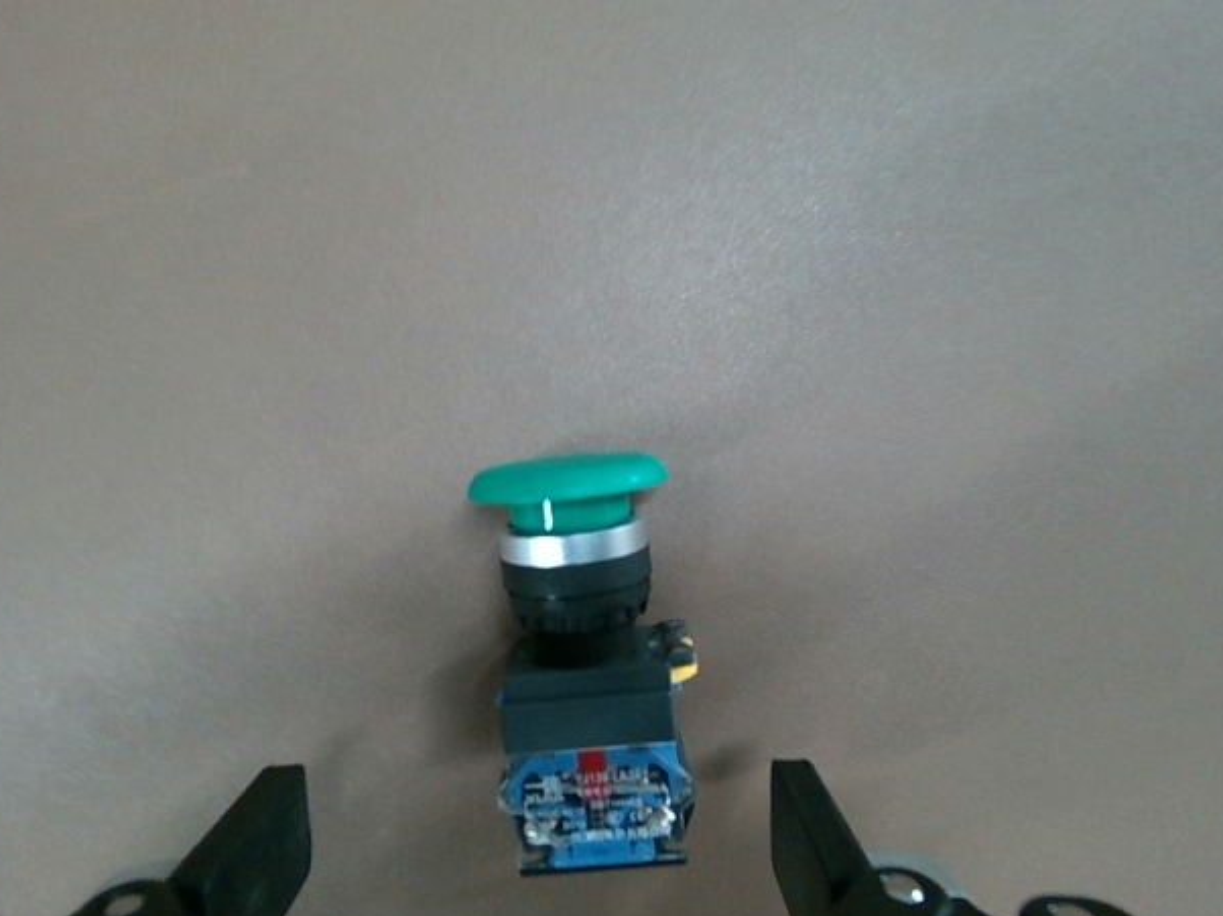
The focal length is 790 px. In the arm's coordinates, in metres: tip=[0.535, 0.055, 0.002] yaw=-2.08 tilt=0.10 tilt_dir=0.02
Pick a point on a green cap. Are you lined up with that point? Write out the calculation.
Green cap: at (557, 496)
Spot straight below the gripper: (539, 776)
Error right in the picture ≈ 0.006 m
Error up in the picture ≈ 0.059 m
Picture right, in the arm's axes = (cos(yaw), sin(yaw)) = (cos(-2.08), sin(-2.08)) = (-0.487, -0.873)
Picture up, in the arm's axes = (-sin(yaw), cos(yaw)) = (0.873, -0.487)
Move = error right * picture right + error up * picture up = 0.006 * (-0.487, -0.873) + 0.059 * (0.873, -0.487) = (0.049, -0.034) m
New position = tip + move = (0.535, 0.055) + (0.049, -0.034) = (0.584, 0.021) m
Length of the move = sqrt(0.049^2 + (-0.034)^2) = 0.060 m
Lined up (within 0.02 m)? 0.060 >= 0.02, so no
